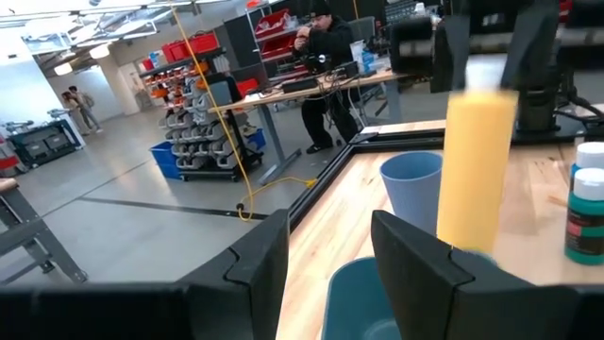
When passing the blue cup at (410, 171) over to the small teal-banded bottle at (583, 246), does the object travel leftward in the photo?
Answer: no
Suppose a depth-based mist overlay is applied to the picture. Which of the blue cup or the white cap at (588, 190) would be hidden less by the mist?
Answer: the white cap
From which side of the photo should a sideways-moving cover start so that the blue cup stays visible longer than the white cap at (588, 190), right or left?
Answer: right
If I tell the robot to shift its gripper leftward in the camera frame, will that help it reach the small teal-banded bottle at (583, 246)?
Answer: no
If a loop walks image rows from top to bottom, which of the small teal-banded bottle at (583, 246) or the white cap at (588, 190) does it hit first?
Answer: the white cap
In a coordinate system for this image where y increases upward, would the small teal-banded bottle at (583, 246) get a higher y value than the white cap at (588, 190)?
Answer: no
